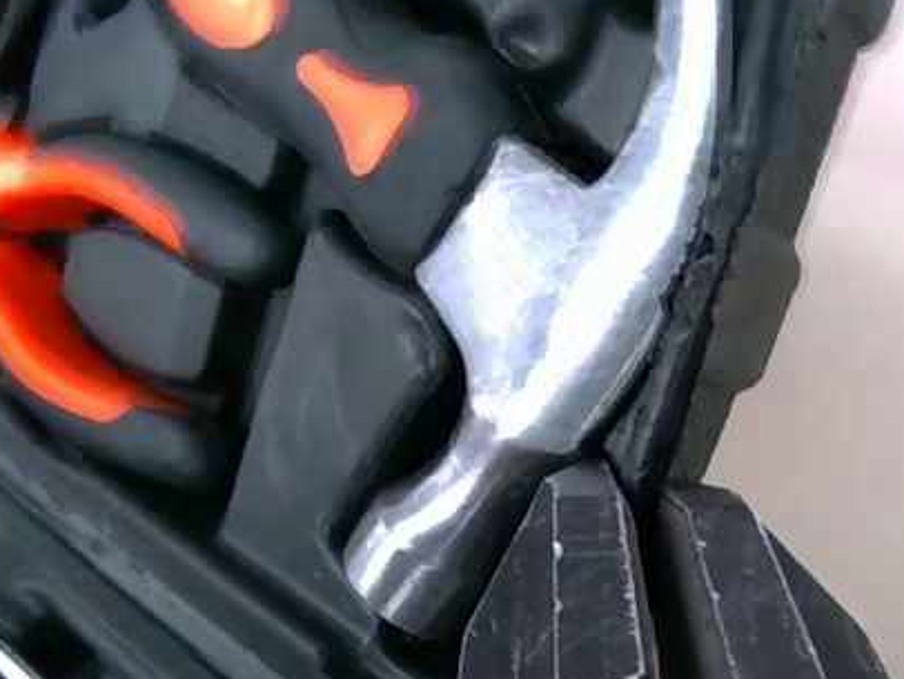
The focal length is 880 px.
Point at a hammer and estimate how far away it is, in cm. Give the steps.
Pixel: (548, 277)
Edges: (355, 587), (725, 20)
Size in the image = √((725 - 355)² + (587 - 20)²) = 677 px
True size ≈ 6.7 cm
Distance = focal length · true size / size in the image = 880 · 6.7 / 677 = 8.7 cm
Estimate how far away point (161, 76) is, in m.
0.112
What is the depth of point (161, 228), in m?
0.107
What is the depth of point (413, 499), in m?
0.095
